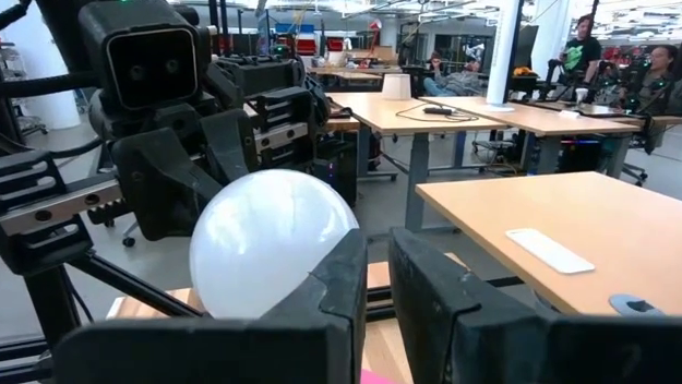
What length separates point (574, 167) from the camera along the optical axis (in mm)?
2651

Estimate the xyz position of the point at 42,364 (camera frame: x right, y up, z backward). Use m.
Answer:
(-0.450, -0.261, -0.538)

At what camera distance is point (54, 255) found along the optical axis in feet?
0.585

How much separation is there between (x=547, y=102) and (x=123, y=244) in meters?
3.483

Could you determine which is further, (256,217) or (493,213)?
(493,213)

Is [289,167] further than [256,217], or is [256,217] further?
[289,167]

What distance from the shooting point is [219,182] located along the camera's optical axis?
17.8 centimetres

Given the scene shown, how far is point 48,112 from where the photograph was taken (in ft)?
13.074

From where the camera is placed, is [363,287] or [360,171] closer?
[363,287]

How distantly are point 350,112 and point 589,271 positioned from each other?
5.340ft

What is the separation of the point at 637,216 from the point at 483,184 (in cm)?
40.2

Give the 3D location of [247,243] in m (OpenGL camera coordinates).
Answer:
(-0.031, -0.017, -0.118)

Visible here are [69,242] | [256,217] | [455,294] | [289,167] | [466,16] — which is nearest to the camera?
[455,294]

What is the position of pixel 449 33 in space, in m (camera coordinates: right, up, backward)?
(1.332, 1.959, -4.314)

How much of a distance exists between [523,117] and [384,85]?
102.8 cm

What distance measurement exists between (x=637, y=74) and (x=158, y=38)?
360.9cm

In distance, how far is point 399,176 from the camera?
3310 millimetres

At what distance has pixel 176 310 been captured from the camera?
55.7cm

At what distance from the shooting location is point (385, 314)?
0.668 m

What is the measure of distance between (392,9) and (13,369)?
4.646 m

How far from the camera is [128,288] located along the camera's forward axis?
1.723ft

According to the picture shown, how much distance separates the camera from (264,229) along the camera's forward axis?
0.121 metres

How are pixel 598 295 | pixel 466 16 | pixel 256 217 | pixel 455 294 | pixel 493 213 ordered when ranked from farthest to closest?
pixel 466 16
pixel 493 213
pixel 598 295
pixel 256 217
pixel 455 294
